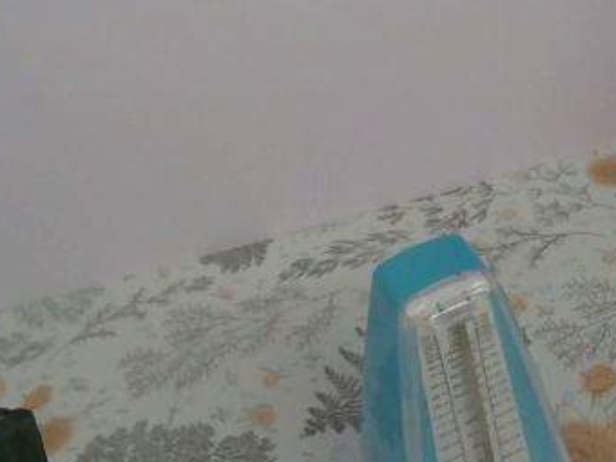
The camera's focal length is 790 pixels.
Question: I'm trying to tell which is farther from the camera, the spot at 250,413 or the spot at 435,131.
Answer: The spot at 435,131

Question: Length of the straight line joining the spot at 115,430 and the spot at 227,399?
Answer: 7.3 cm

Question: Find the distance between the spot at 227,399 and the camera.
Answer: 52.6 cm

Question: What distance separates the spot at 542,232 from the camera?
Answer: 57.5 cm

